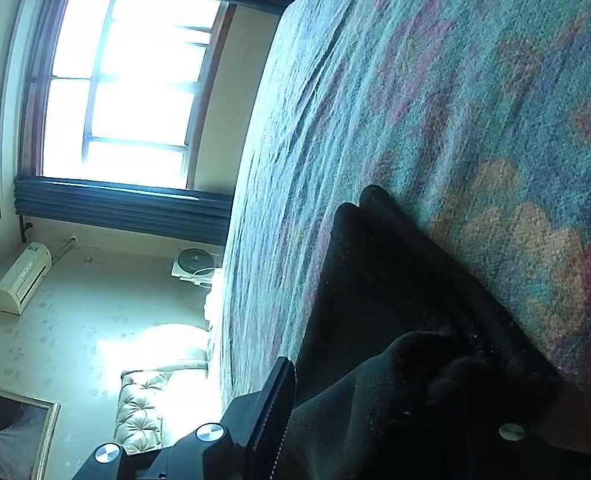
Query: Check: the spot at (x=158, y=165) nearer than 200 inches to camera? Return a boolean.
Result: true
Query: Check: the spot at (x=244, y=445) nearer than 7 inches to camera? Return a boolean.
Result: true
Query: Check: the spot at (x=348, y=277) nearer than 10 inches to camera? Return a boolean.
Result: true
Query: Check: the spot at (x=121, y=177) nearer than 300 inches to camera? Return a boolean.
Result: true
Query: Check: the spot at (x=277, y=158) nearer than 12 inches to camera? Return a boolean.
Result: false
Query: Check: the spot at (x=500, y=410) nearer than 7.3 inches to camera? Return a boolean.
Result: true
